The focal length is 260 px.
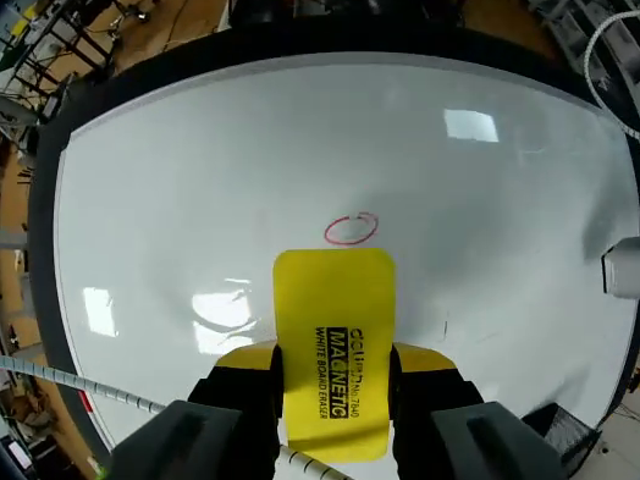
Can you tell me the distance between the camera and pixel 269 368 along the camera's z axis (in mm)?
81

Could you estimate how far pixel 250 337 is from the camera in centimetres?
18.6

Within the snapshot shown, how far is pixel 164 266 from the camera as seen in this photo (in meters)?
0.19

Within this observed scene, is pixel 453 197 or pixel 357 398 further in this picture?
pixel 453 197

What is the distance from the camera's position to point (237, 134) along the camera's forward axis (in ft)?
0.62

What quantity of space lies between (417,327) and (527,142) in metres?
0.20

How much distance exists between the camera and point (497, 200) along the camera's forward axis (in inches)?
6.98

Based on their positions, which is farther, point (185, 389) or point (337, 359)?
point (185, 389)

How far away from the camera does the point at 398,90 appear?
18.2cm

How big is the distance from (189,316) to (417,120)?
9.70 inches

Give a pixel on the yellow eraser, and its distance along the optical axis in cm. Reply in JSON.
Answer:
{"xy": [335, 315], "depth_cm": 9.4}

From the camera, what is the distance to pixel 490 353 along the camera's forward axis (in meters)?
0.18

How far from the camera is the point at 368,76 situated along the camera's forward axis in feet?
0.60

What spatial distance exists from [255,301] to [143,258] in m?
0.12

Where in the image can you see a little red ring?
[352,231]

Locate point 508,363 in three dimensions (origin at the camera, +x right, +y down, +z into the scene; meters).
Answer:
(0.176, 0.120, 0.175)

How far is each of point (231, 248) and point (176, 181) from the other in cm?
7.9

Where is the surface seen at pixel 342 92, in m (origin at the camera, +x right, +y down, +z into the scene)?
(0.017, -0.120, 0.185)
